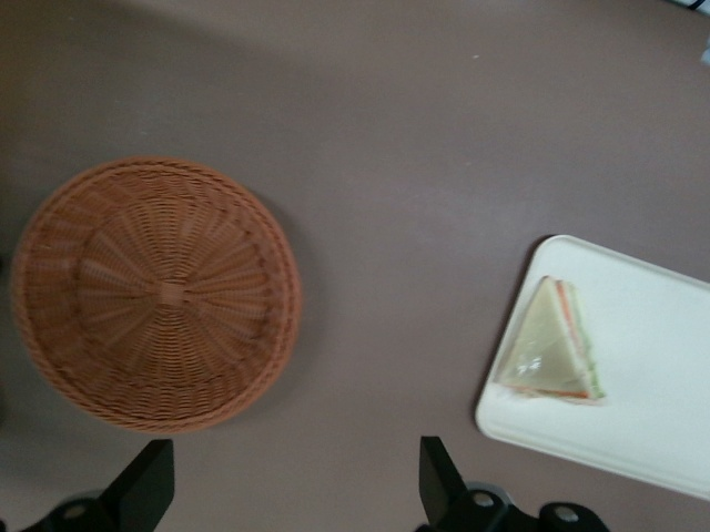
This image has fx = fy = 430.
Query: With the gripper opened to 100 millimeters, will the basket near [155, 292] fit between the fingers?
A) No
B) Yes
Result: A
